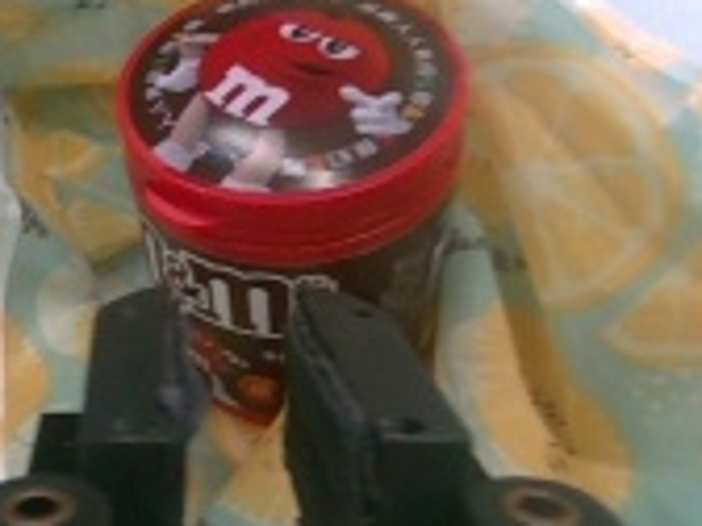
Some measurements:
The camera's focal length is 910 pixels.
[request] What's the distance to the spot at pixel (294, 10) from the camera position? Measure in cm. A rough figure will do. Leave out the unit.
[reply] 18
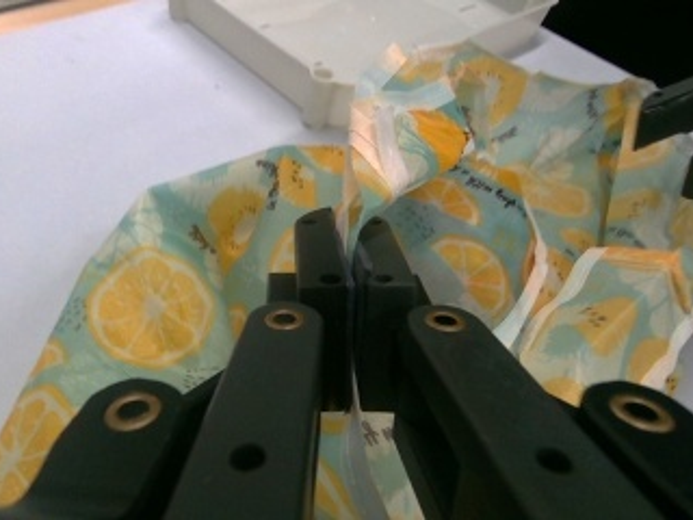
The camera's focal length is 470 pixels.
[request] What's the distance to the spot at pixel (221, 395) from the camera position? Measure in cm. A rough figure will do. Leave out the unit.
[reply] 6
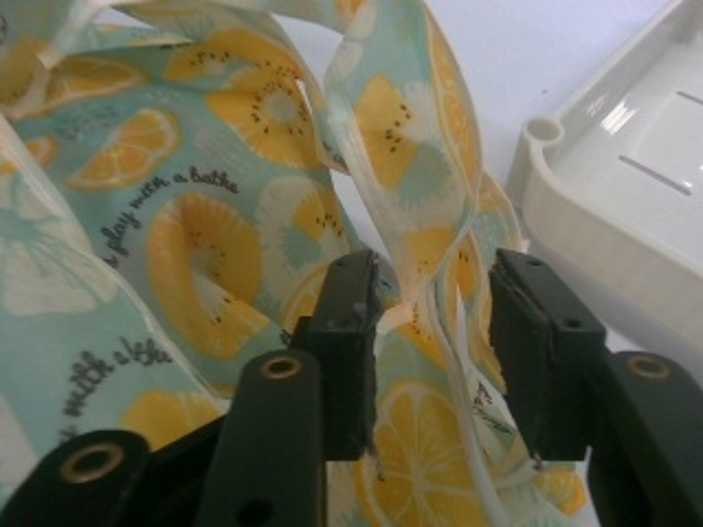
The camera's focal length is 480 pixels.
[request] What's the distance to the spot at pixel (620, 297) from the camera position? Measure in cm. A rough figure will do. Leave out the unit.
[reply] 18
